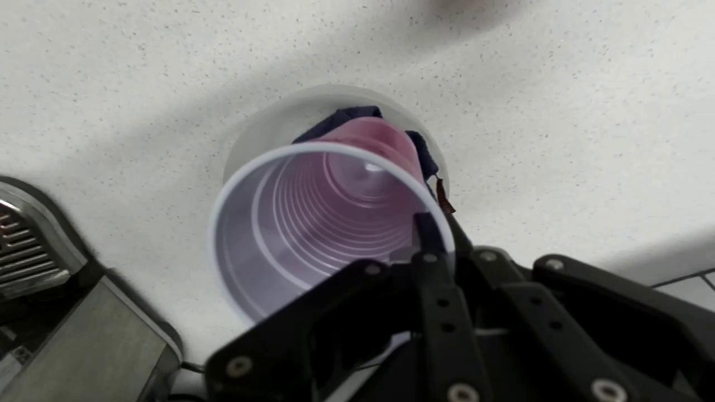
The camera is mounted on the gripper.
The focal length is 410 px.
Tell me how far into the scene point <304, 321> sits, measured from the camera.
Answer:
It's 9.8 cm away.
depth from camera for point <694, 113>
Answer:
Approximately 41.0 cm.
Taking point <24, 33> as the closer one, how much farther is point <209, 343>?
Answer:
The gap is 23.9 cm.
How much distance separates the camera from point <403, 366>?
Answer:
It's about 8.7 cm away.
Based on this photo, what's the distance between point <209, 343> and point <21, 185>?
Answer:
Around 31.3 cm.
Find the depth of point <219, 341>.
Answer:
The camera is 60.3 cm from point <219, 341>.
